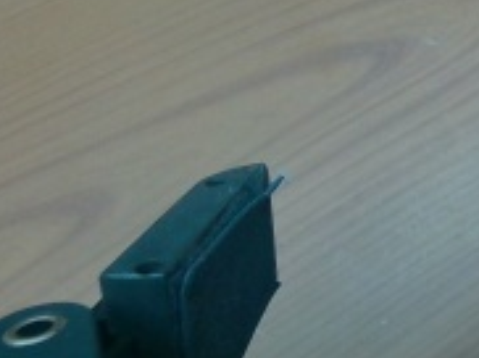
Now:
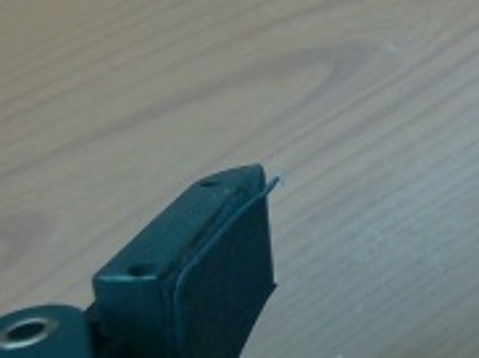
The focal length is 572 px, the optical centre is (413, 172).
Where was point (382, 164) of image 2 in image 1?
[423, 148]
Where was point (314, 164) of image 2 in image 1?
[359, 147]
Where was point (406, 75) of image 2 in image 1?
[445, 66]
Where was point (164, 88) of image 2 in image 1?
[218, 77]
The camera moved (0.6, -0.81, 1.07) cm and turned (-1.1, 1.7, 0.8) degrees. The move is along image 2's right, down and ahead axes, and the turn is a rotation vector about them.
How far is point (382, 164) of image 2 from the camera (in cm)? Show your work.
Match in image 1: (423, 148)
Lens distortion: small
Without the rotation = (423, 148) rotated by (1.1, -1.7, -0.8) degrees = (406, 137)
Parallax in y = 137 − 164 = -27 px
Pixels from centre = 137 − 172 = -35 px
Depth = (focal length × move down − pixels from centre × move ahead) ÷ parallax = (572 × (-0.81) − (-35) × 1.07) ÷ (-27) = (-463.32 − (-37.45)) ÷ (-27) = -425.87 ÷ (-27) = 15.8 cm
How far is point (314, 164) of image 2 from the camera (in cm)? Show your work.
Match in image 1: (359, 147)
Lens distortion: small
Without the rotation = (359, 147) rotated by (1.1, -1.7, -0.8) degrees = (341, 137)
Parallax in x = 341 − 314 = 27 px
Pixels from centre = 341 − 413 = -72 px
Depth = (focal length × move right − pixels from centre × move ahead) ÷ parallax = (572 × 0.6 − (-72) × 1.07) ÷ 27 = (343.2 − (-77.04)) ÷ 27 = 420.24 ÷ 27 = 15.6 cm
